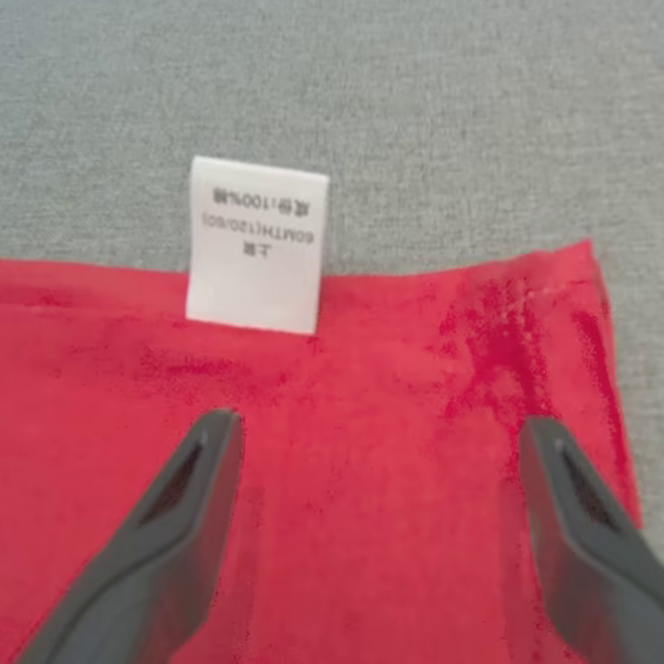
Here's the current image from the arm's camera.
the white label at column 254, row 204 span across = 2.5 centimeters
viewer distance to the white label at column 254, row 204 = 12.7 centimeters
